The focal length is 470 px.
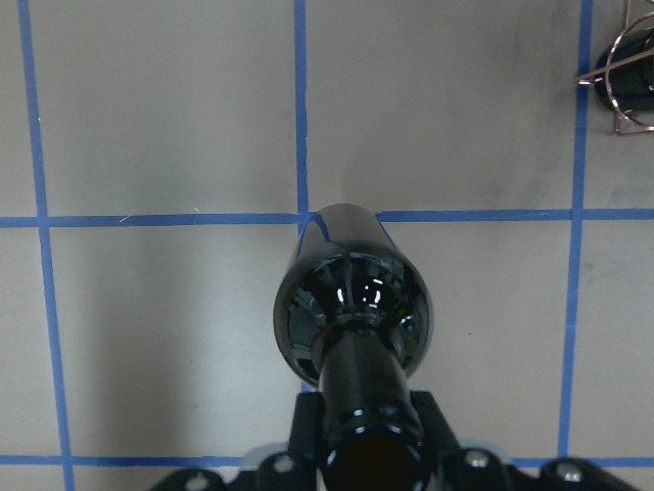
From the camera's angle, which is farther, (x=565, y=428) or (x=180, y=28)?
(x=565, y=428)

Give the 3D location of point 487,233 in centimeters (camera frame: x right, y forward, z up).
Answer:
(13.9, 42.5, 0.8)

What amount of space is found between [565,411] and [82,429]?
468 millimetres

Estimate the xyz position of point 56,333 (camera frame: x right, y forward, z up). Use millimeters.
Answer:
(-264, 450, -87)

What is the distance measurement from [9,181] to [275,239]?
250 millimetres

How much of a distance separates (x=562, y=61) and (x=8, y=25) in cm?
48.4

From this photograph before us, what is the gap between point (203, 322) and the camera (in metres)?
0.444

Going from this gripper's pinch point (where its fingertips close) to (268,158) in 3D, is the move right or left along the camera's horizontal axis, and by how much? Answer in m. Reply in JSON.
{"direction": "left", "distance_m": 0.069}

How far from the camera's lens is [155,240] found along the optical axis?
435mm

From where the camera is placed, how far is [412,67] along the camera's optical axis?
1.337 ft

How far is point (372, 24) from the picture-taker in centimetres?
40.4

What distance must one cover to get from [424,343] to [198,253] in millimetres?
284

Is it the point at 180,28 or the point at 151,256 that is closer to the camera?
the point at 180,28

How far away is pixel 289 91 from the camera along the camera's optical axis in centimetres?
41.3

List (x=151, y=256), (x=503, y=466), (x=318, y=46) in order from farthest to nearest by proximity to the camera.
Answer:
1. (x=151, y=256)
2. (x=318, y=46)
3. (x=503, y=466)

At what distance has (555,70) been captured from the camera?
15.92 inches

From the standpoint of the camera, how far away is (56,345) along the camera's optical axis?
1.483 ft

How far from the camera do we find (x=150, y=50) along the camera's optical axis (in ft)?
1.351

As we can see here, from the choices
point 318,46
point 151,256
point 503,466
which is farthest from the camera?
point 151,256

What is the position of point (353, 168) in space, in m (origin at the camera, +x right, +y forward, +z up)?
(0.018, 0.421, 0.066)

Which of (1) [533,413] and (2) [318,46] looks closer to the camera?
(2) [318,46]

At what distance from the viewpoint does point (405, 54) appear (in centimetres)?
40.6

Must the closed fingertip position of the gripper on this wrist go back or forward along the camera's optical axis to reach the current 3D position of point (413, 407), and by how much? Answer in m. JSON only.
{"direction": "back", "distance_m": 0.023}

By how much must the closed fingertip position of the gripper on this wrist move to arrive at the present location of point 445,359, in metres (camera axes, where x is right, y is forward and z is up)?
(0.094, 0.283, -0.049)

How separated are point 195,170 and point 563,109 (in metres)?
0.328

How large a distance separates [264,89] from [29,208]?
0.244m

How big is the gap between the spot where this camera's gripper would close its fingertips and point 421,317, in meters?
0.057
